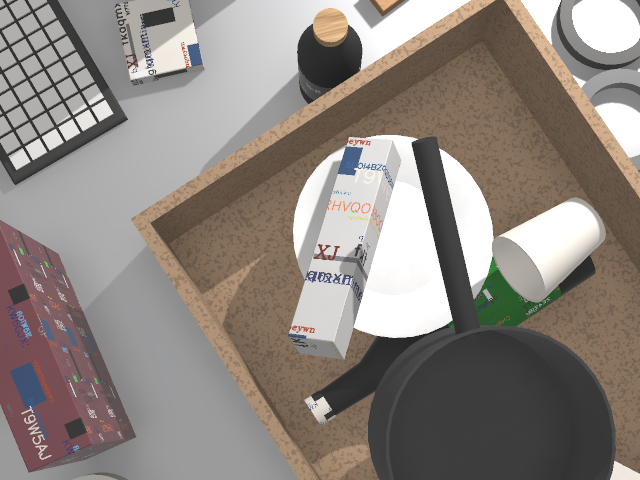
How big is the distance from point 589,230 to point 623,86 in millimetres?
211

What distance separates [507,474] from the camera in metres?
1.386

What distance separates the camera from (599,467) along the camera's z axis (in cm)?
130.8

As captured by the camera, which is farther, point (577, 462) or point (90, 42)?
point (90, 42)

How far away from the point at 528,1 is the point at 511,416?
0.429 metres

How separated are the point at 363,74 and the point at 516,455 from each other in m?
0.378

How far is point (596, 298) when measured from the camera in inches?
58.60

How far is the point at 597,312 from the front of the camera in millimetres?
1487

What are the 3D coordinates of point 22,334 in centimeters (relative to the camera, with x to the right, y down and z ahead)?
(-23.8, 7.5, 120.0)

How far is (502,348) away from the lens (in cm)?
138.8

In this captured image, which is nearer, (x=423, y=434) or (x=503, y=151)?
(x=423, y=434)

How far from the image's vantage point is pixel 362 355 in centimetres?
148.2

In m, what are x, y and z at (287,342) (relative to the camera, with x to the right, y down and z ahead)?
(-0.032, 0.101, 1.484)

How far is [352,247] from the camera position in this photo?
1.326 m

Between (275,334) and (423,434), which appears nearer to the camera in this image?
(423,434)

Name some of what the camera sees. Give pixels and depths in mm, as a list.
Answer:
- bottle [327,54]: 1328 mm

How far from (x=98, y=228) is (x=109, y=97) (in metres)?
0.131

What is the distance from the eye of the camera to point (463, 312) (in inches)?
49.95
